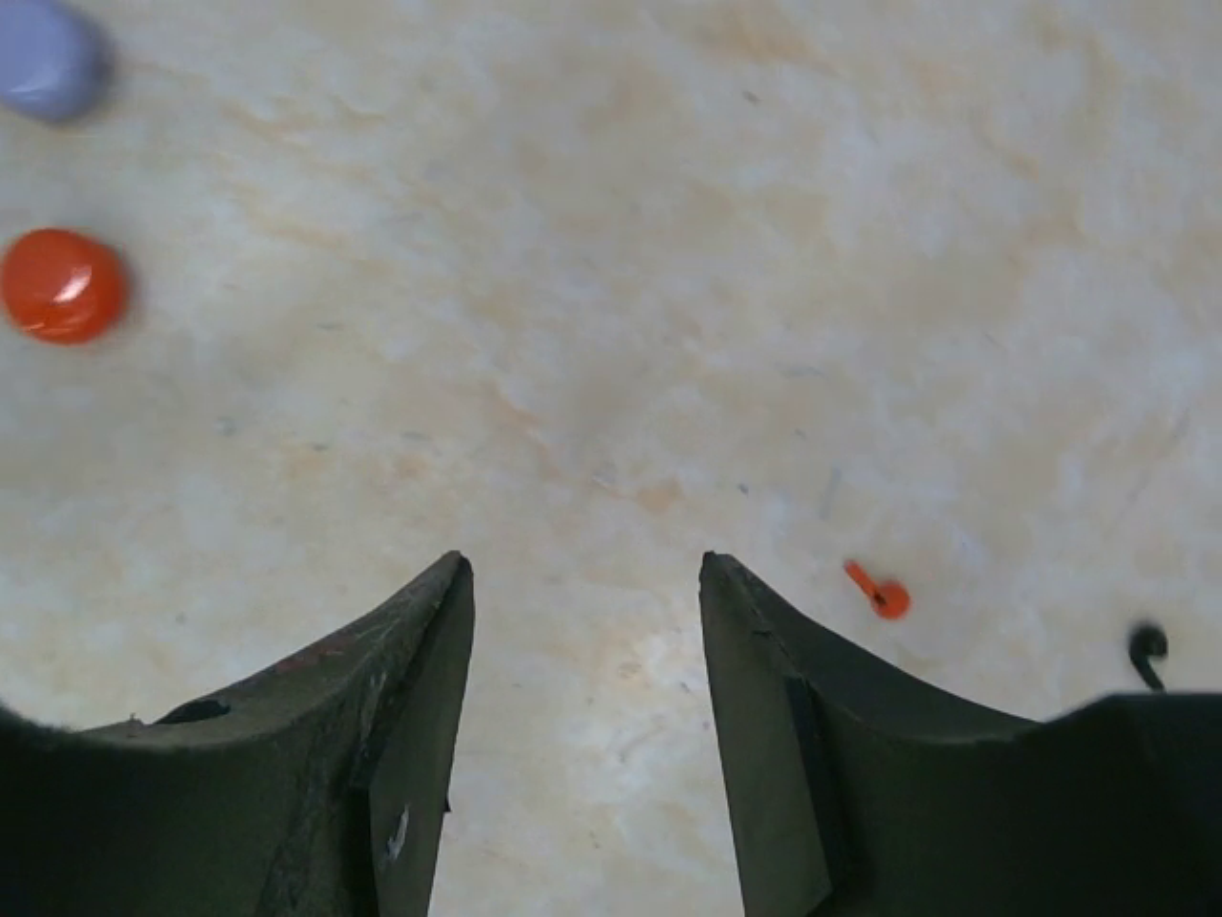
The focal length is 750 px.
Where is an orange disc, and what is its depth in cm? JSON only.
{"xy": [62, 277], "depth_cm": 30.9}
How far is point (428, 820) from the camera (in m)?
0.108
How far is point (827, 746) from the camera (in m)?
0.070
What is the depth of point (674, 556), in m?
0.337
